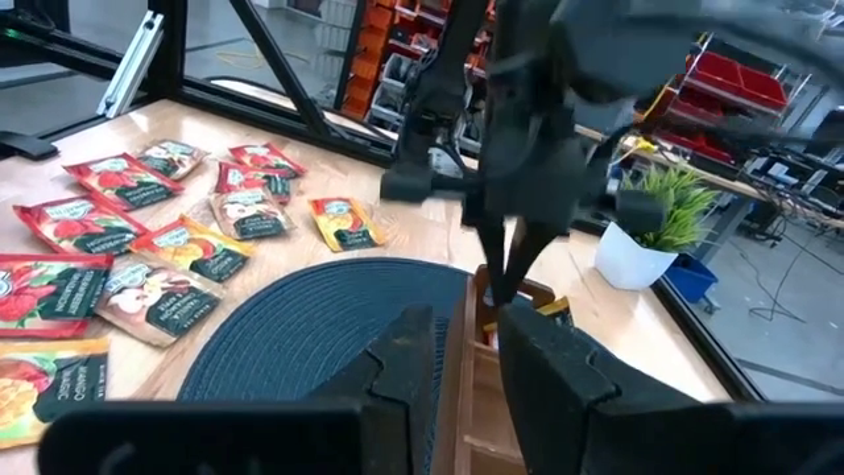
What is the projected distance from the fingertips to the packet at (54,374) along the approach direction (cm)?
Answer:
Approximately 9.7 cm.
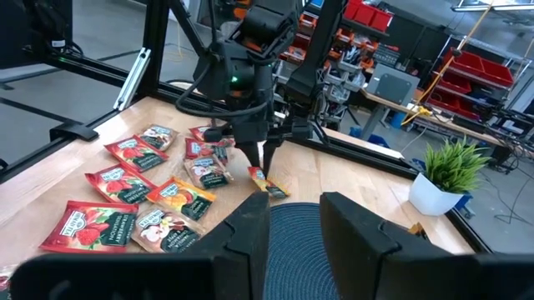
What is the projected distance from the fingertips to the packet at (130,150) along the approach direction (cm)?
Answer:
Approximately 30.2 cm.
